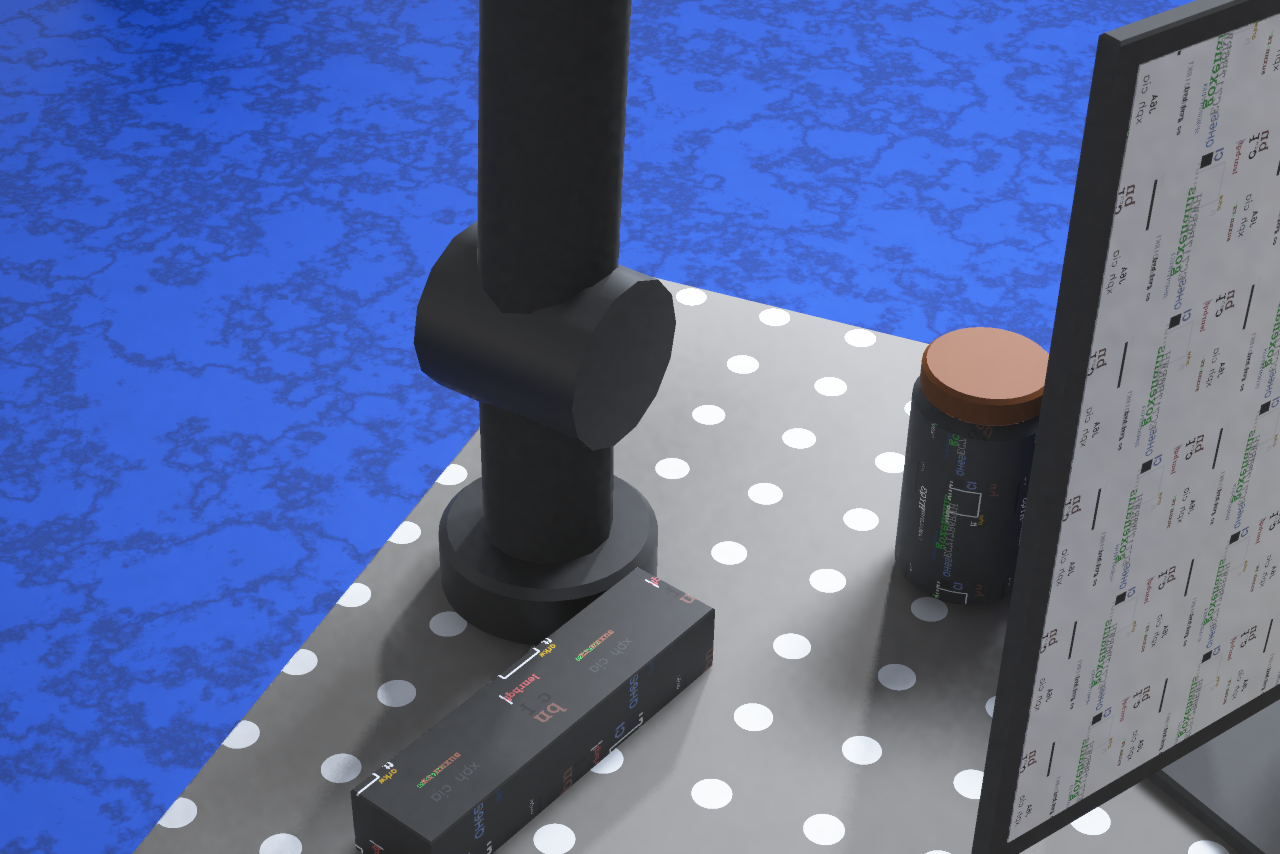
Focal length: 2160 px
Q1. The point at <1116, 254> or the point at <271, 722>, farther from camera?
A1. the point at <271, 722>

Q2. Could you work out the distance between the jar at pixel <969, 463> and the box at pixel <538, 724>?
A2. 23.0 cm

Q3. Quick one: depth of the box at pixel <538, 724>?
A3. 91.5 cm

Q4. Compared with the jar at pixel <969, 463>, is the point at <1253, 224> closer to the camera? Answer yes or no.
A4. yes

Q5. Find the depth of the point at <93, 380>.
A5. 232.8 cm

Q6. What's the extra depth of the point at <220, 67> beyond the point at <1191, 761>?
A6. 196.9 cm

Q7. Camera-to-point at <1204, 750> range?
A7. 94.5 cm

